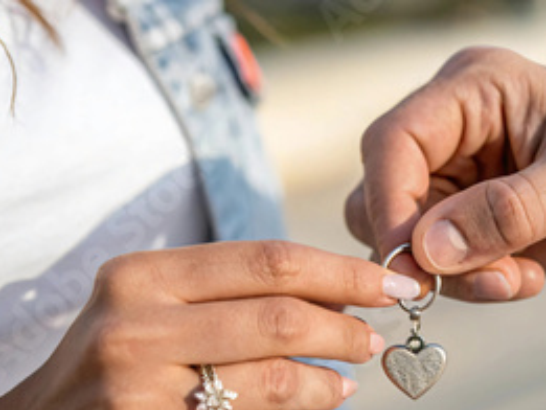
The distance separating the keychain @ (415, 350) and the silver ring @ (429, 295) is roughly 1.7 cm.
Size-wise, of the keychain and the silver ring @ (429, 295), the bigger one is the keychain.
The physical width of the keychain comes out to 1.7 cm.
The range from the camera to the silver ring @ (429, 295) is 39.9 cm.
